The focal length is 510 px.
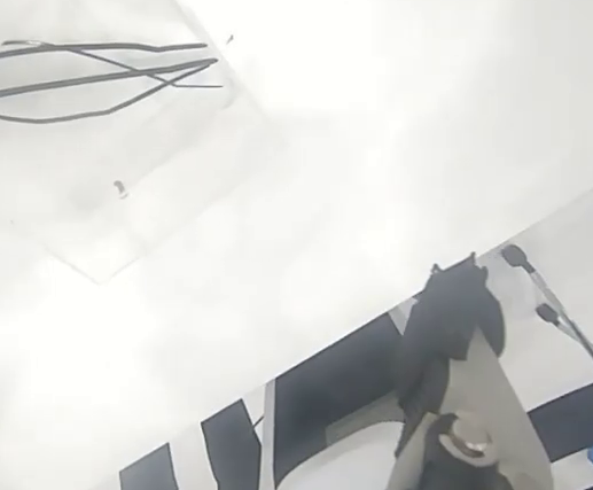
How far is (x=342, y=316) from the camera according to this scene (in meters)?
0.351

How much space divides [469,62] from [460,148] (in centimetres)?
4.8

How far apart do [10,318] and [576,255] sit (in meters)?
1.907

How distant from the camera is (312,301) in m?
0.327

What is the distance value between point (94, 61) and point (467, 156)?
197 millimetres

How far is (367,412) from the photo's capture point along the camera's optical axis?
546mm

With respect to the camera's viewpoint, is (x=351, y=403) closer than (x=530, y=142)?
No

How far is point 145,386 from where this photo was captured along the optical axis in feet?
1.053

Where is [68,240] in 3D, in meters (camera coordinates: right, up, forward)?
(-0.109, 0.002, 0.222)

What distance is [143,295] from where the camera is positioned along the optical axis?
0.267 meters

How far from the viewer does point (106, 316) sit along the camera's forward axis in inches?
10.42

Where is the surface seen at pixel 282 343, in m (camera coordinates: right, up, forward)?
(-0.014, -0.067, 0.348)

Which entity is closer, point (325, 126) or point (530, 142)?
point (325, 126)

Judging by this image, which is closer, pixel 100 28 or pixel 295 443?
pixel 100 28

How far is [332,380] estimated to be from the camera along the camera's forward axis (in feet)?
2.054

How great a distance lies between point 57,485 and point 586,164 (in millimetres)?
418

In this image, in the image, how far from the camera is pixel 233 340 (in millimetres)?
324
